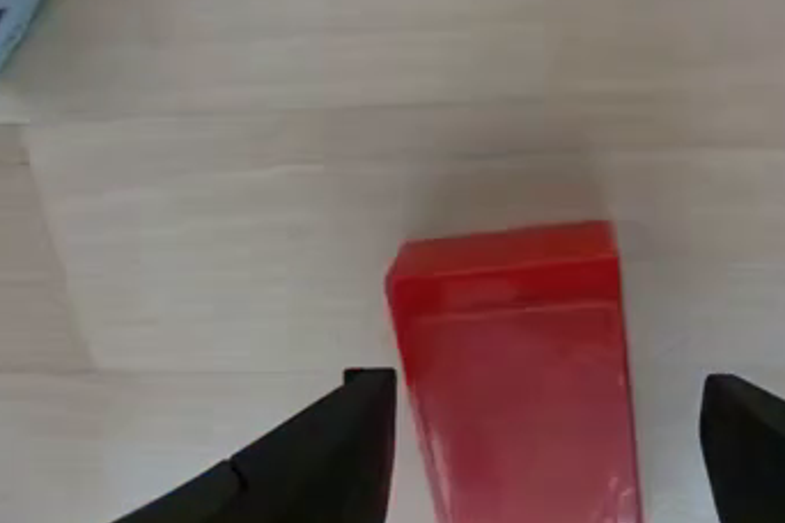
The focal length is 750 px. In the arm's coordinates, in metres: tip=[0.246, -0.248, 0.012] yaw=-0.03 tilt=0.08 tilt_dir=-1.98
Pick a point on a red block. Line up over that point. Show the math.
Red block: at (517, 404)
Spot straight below the gripper: (544, 387)
Error right in the image: about -0.004 m
Error up in the image: about -0.003 m
Image right, in the arm's axes = (cos(yaw), sin(yaw)) = (cos(-0.03), sin(-0.03)) = (1.000, -0.030)
Image up, in the arm's axes = (-sin(yaw), cos(yaw)) = (0.030, 1.000)
Move = error right * image right + error up * image up = -0.004 * (1.000, -0.030) + (-0.003) * (0.030, 1.000) = (-0.004, -0.003) m
New position = tip + move = (0.246, -0.248) + (-0.004, -0.003) = (0.242, -0.251) m
Length of the move = sqrt((-0.004)^2 + (-0.003)^2) = 0.005 m
Lined up before the move (within 0.02 m)? 0.005 < 0.02, so yes
